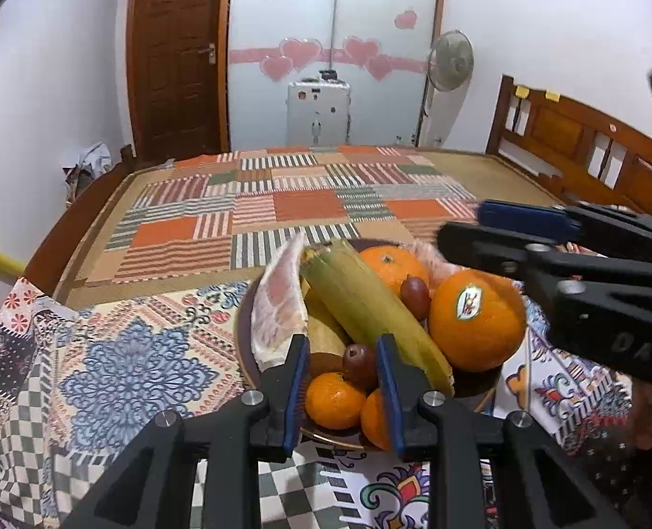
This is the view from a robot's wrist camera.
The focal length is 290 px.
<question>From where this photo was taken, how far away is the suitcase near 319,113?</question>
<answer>It's 152.2 cm away.</answer>
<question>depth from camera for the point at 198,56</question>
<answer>Maybe 179.2 cm.</answer>
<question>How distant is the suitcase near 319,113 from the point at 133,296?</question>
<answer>It comes to 143.2 cm.</answer>
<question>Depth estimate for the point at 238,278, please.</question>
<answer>Looks like 53.8 cm.</answer>
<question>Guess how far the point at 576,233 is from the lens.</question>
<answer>Its depth is about 10.4 cm.</answer>
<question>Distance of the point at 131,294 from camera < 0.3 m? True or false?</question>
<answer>false</answer>
